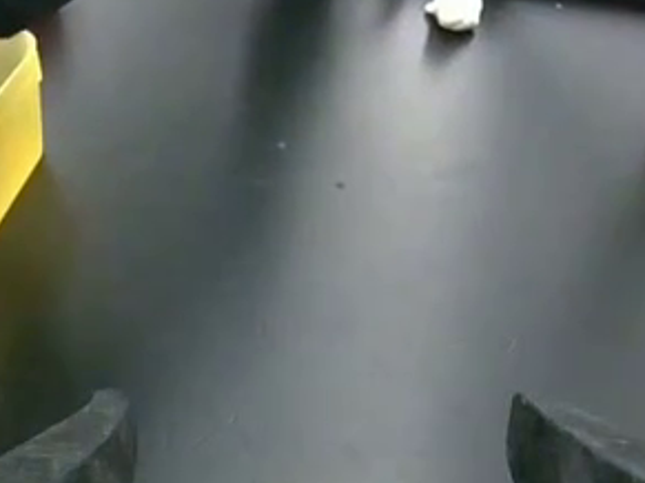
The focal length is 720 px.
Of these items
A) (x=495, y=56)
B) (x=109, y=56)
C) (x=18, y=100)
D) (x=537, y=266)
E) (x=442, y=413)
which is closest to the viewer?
(x=442, y=413)

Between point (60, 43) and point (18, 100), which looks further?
point (60, 43)

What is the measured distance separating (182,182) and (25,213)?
0.09m

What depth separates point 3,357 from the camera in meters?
0.31

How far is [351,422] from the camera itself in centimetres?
30.7

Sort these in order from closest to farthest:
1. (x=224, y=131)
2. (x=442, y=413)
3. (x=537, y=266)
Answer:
(x=442, y=413) → (x=537, y=266) → (x=224, y=131)

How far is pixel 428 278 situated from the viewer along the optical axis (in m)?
0.37

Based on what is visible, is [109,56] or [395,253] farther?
[109,56]

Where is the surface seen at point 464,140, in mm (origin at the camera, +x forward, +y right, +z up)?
(444, 84, 59)

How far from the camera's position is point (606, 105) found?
1.588ft

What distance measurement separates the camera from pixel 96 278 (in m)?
0.35

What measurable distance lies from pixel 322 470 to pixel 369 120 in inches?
9.17

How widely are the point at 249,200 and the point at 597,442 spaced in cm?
31.8

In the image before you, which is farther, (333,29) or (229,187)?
(333,29)

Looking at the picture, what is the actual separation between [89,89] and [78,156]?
0.207 feet

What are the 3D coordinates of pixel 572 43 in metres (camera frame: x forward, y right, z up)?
(0.531, 0.174, 0.138)

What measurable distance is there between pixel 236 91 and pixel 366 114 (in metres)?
0.08

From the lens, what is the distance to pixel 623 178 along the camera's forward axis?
0.43 metres

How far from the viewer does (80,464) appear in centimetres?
7.7

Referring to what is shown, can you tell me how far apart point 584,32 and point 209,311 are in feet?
1.19

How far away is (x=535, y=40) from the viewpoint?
0.53 meters

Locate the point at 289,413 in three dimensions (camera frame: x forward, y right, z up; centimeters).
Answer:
(30.7, -1.5, -7.5)

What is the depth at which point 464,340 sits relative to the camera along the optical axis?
0.34 m
